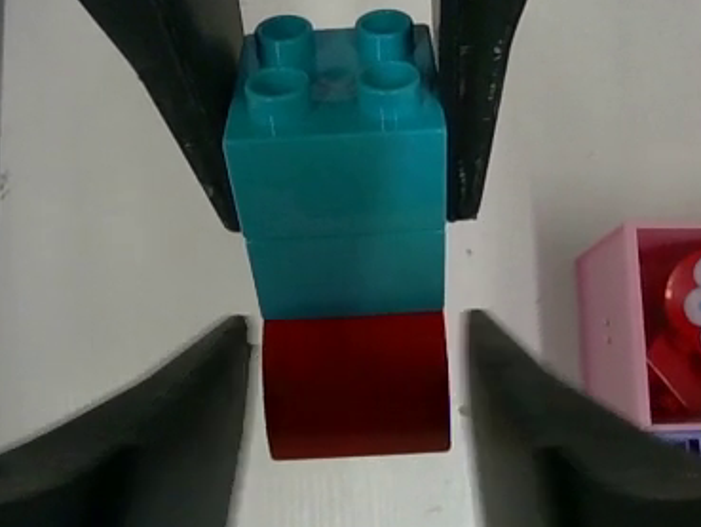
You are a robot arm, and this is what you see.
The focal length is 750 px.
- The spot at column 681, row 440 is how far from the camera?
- around 259 millimetres
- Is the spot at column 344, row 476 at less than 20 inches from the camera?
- yes
